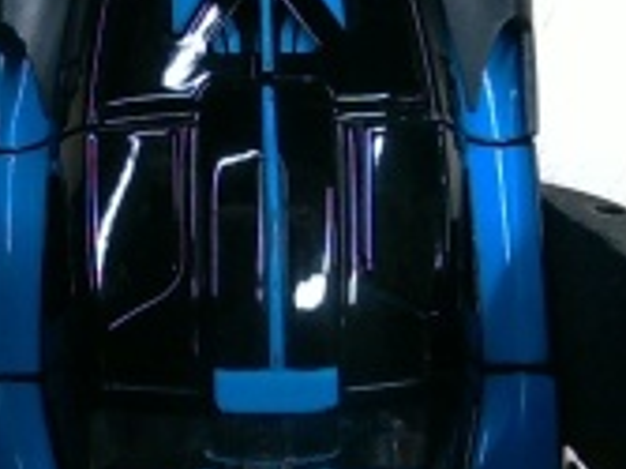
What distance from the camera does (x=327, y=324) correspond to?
0.072 m

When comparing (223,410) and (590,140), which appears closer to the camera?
(223,410)

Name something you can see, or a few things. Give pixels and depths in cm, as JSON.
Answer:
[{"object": "blue toy car", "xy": [256, 106], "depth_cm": 7.2}]

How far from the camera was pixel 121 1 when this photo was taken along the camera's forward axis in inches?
2.81

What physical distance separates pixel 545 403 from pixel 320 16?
0.133ft

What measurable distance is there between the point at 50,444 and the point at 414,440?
33mm

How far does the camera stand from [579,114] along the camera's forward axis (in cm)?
12.5

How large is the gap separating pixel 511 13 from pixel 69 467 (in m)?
0.057

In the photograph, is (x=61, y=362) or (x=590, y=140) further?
(x=590, y=140)

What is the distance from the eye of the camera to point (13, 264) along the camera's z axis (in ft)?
0.238

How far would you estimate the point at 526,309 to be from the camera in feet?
0.261

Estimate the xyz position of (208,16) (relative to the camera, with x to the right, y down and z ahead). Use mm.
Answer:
(-10, -20, 72)

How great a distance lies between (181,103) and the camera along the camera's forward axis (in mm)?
72

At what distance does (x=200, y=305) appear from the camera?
0.071 metres

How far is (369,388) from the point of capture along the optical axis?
7.4cm

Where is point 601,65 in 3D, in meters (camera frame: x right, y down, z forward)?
(0.041, -0.025, 0.125)

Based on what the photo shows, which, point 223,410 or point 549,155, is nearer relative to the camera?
point 223,410
